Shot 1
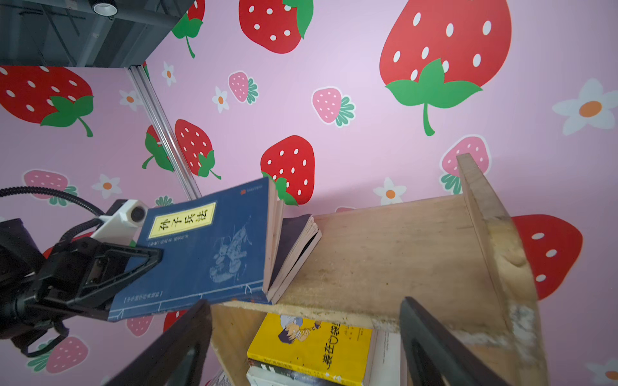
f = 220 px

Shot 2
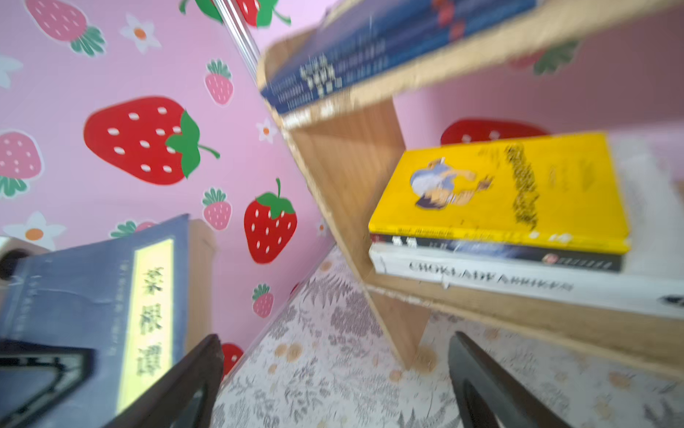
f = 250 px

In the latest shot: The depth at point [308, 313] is 61.7 centimetres.
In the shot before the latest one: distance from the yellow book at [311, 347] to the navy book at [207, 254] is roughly 22.9 centimetres
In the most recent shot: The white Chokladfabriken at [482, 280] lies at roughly 24.4 centimetres from the camera.
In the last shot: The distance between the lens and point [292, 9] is 49.6 centimetres.
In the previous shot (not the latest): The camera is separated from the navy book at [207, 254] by 23.9 centimetres.
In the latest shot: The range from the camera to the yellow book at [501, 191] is 24.9 centimetres.
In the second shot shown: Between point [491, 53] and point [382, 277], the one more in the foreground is point [491, 53].
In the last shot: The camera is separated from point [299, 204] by 76.0 centimetres.
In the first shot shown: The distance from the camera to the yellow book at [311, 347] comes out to 34.2 centimetres.
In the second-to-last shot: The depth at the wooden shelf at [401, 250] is 23.4 centimetres.
